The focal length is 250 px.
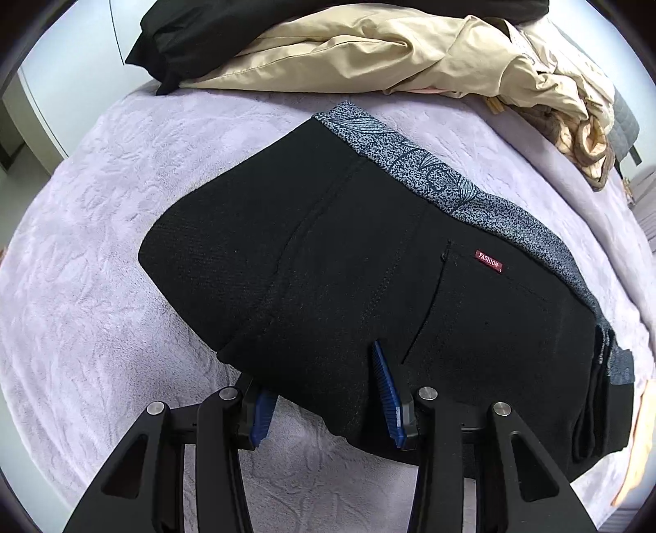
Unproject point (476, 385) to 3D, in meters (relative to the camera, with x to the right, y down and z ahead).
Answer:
(0.080, 0.058, 0.113)

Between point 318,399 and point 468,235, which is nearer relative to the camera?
point 318,399

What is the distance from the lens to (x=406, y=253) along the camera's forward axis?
0.131 meters

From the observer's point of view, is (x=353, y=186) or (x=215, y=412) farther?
(x=353, y=186)

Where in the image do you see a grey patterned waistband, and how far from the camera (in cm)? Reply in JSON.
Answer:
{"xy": [443, 180], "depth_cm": 14.5}

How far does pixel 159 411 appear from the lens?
6.0cm

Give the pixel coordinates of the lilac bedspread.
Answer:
[102, 287]

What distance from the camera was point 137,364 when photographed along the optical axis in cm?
9.9

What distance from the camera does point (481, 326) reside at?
122mm

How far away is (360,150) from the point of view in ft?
0.470

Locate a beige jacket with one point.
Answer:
[369, 53]

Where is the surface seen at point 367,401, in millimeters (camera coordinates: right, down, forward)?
(17, 54, 102)

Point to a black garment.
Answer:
[230,37]

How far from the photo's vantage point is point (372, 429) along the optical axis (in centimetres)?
9.8

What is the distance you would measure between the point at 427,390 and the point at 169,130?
0.753ft

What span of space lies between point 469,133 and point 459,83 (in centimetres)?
5.6

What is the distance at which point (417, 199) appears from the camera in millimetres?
145

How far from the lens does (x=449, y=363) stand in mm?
115

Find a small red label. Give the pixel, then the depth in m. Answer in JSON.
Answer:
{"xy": [488, 261], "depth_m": 0.136}

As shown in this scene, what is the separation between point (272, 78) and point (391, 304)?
18.9 centimetres

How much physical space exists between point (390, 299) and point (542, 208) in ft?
0.742

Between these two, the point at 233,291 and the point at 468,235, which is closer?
the point at 233,291
